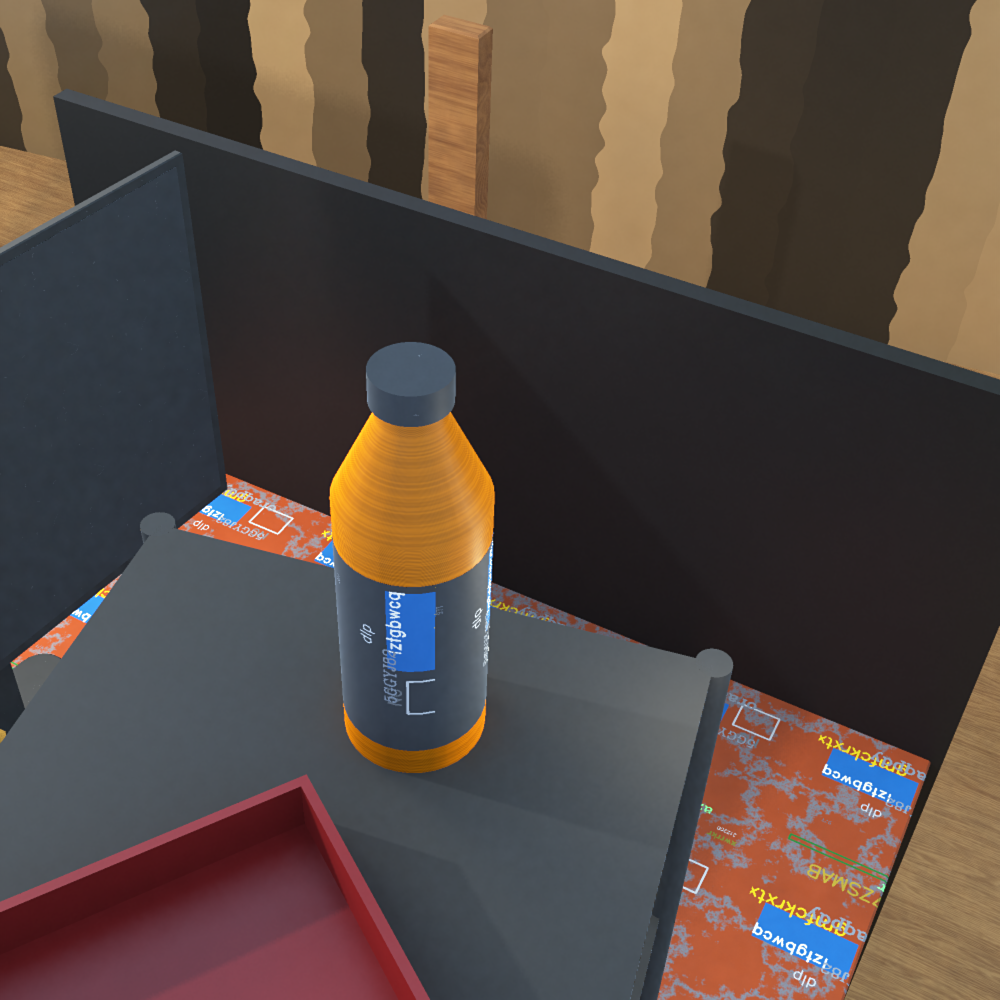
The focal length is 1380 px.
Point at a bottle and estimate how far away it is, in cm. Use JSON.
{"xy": [412, 568], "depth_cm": 48.4}
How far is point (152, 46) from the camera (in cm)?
346.8
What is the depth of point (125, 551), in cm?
130.2
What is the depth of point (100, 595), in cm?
146.2
